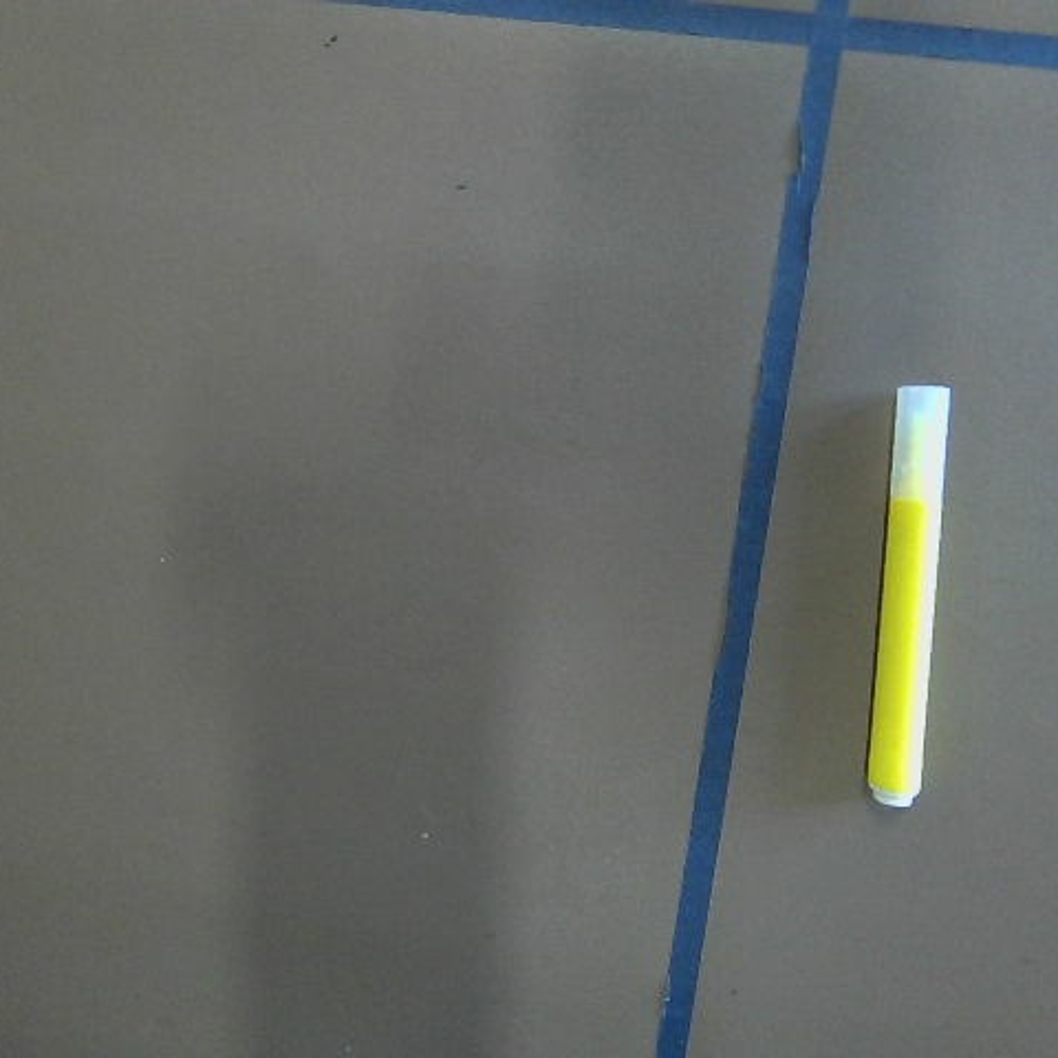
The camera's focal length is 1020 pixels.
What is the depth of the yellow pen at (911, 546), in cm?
32.3
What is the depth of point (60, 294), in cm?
35.2
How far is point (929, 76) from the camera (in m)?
0.319
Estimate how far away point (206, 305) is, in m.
0.347
